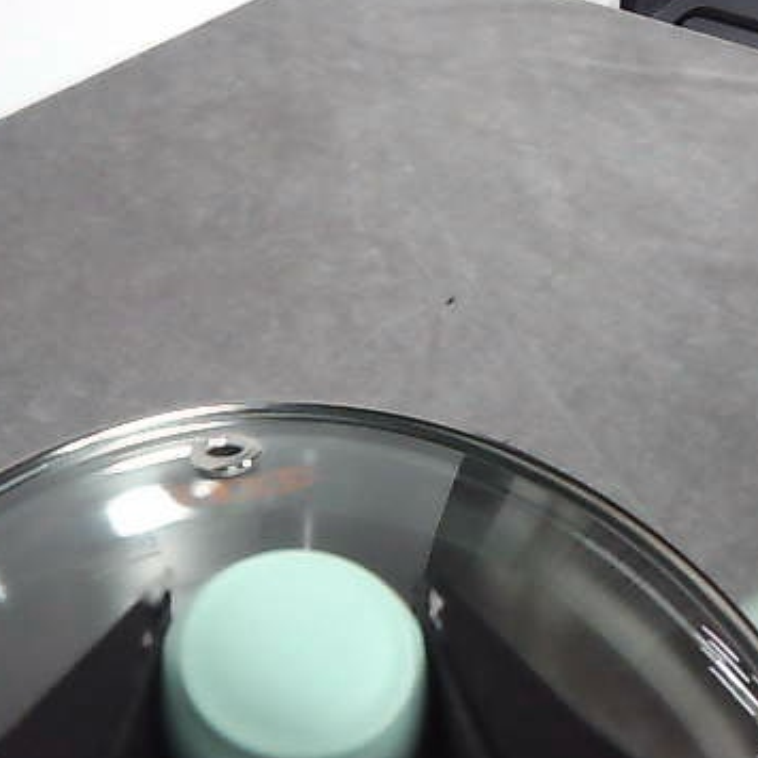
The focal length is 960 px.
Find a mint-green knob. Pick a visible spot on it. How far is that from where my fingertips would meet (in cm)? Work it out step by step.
Where the fingertips would meet: at (302, 614), depth ≈ 12.3 cm
Mint-green knob: at (294, 656), depth ≈ 10.6 cm
Ahead = object depth − fingertip depth = 10.6 − 12.3 = -1.7 cm
Right of the fingertips ≈ -0.1 cm
Down from the fingertips ≈ 0.0 cm
Total distance = √(ahead² + right² + down²) = √((-1.7)² + (-0.1)² + 0.0²) = 1.7 cm
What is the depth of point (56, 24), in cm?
55.8
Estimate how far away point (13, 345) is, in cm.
41.3
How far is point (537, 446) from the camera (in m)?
0.382
